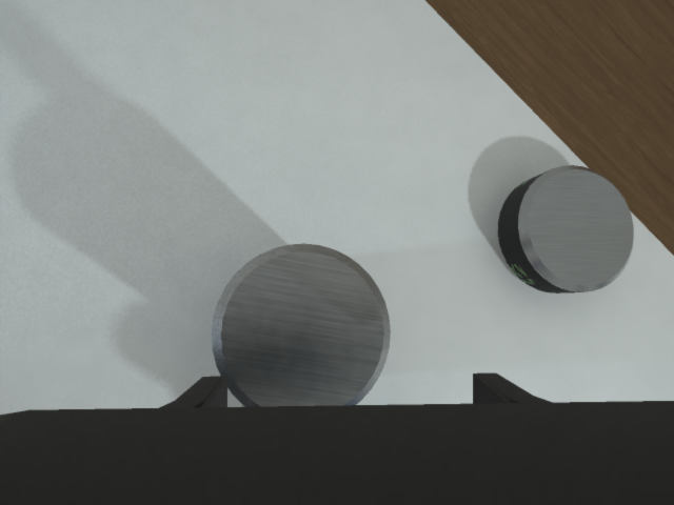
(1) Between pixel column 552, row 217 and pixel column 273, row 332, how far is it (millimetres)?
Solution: 206
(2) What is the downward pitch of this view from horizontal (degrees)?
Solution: 78
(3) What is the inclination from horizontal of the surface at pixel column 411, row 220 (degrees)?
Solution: 0
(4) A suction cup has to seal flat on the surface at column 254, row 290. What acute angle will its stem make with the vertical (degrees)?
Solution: 0
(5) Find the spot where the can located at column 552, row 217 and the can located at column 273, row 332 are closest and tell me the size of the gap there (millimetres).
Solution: 119
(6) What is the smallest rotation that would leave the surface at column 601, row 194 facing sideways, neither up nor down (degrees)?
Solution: 90
